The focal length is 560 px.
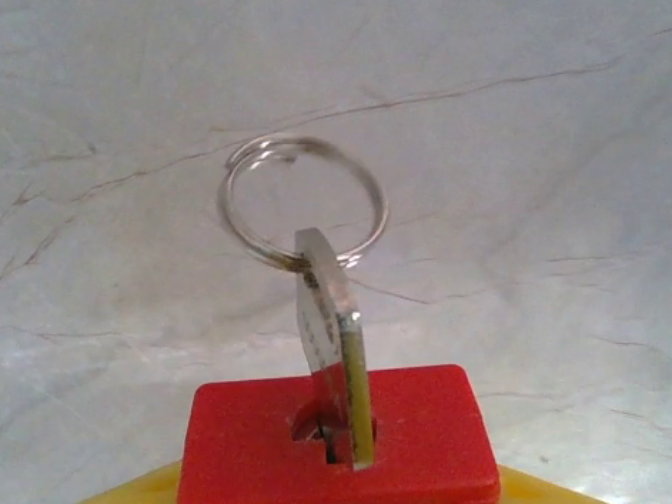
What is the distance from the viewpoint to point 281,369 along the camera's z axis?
0.137 metres

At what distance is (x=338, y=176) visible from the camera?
0.126m

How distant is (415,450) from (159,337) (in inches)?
2.96

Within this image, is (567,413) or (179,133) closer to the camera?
(179,133)

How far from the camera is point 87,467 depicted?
0.129 metres

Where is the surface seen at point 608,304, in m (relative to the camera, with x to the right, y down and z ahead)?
(0.080, 0.016, 0.162)

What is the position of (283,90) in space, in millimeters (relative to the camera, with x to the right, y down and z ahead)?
(-11, -33, 116)

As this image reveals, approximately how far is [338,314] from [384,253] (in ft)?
0.248

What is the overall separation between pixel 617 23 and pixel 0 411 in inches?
6.53

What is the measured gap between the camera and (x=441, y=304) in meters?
0.145

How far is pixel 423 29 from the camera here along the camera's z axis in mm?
121

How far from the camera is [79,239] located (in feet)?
0.372

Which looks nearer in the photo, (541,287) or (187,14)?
(187,14)

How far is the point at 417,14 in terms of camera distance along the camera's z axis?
0.120 metres

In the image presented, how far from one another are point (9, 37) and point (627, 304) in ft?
0.547

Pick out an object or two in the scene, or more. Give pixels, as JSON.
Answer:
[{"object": "thin wire split ring", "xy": [303, 203]}]

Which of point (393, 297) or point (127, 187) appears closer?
point (127, 187)

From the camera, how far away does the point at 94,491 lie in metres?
0.132
